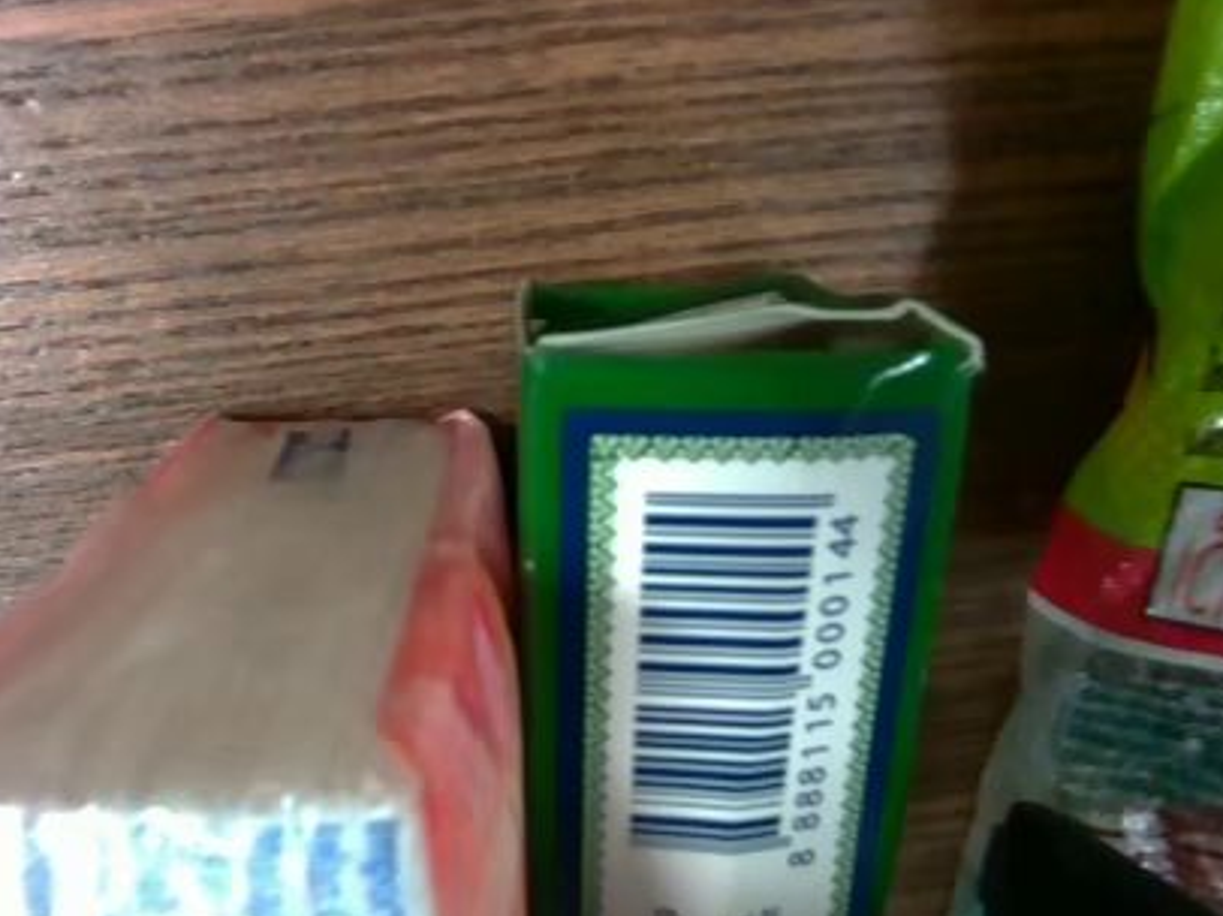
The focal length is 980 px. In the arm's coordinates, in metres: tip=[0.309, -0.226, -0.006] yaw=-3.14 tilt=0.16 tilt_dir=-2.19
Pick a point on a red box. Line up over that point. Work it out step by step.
Red box: at (209, 757)
Where the gripper would land: (562, 860)
Error right in the image ≈ -0.020 m
Error up in the image ≈ 0.038 m
Image right, in the arm's axes = (cos(yaw), sin(yaw)) = (cos(-3.14), sin(-3.14)) = (-1.000, -0.002)
Image up, in the arm's axes = (-sin(yaw), cos(yaw)) = (0.002, -1.000)
Move = error right × image right + error up × image up = -0.020 × (-1.000, -0.002) + 0.038 × (0.002, -1.000) = (0.020, -0.038) m
New position = tip + move = (0.309, -0.226) + (0.020, -0.038) = (0.329, -0.264) m
Length of the move = √(0.020² + (-0.038)²) = 0.043 m
Lined up before the move (within 0.02 m)? 0.043 ≥ 0.02, so no
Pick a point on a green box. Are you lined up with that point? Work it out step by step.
Green box: at (736, 634)
Where the gripper would land: (562, 860)
Error right in the image ≈ 0.010 m
Error up in the image ≈ 0.034 m
Image right, in the arm's axes = (cos(yaw), sin(yaw)) = (cos(-3.14), sin(-3.14)) = (-1.000, -0.002)
Image up, in the arm's axes = (-sin(yaw), cos(yaw)) = (0.002, -1.000)
Move = error right × image right + error up × image up = 0.010 × (-1.000, -0.002) + 0.034 × (0.002, -1.000) = (-0.010, -0.034) m
New position = tip + move = (0.309, -0.226) + (-0.010, -0.034) = (0.299, -0.260) m
Length of the move = √((-0.010)² + (-0.034)²) = 0.035 m
Lined up (within 0.02 m)? 0.035 ≥ 0.02, so no
